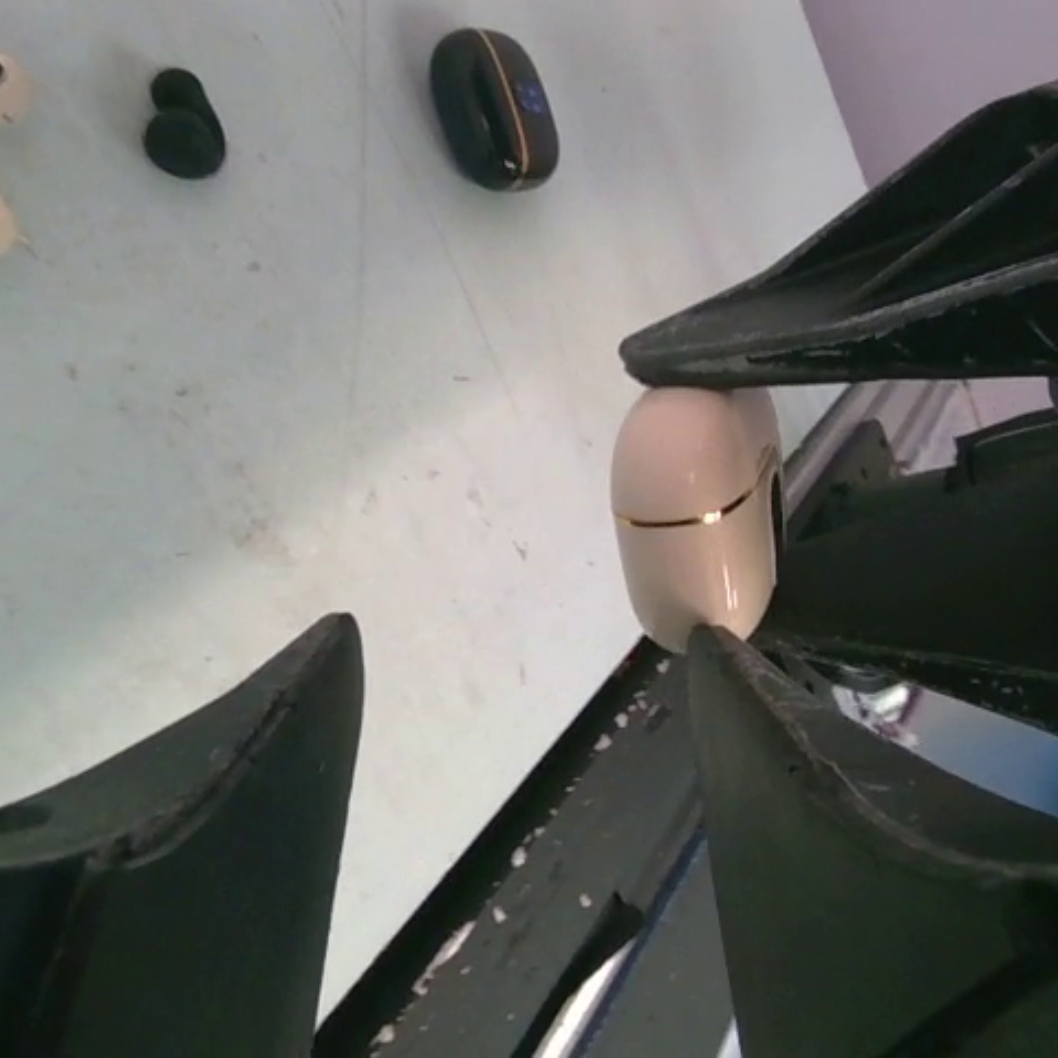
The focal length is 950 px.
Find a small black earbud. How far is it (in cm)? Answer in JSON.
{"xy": [184, 142], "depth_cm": 23.0}
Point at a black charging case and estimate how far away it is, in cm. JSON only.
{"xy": [488, 87], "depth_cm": 30.6}
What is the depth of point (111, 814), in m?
0.076
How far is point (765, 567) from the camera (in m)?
0.153
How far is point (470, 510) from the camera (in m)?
0.295
